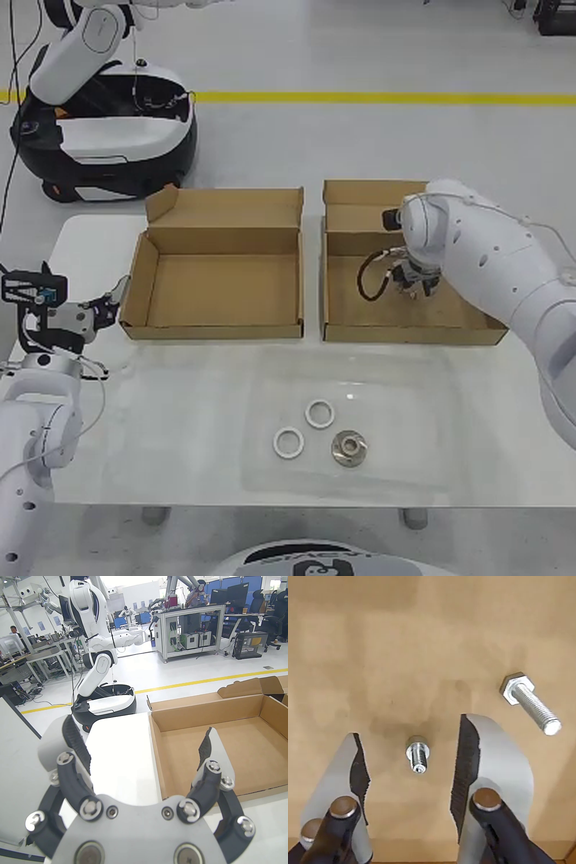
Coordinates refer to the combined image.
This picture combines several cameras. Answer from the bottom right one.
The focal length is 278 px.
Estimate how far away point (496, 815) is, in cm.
8.3
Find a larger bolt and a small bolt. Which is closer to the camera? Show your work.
Larger bolt: at (530, 702), depth ≈ 11.5 cm
Small bolt: at (417, 756), depth ≈ 13.6 cm
Depths: 11.5 < 13.6
Answer: larger bolt
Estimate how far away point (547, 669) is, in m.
0.13
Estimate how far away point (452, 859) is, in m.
0.20
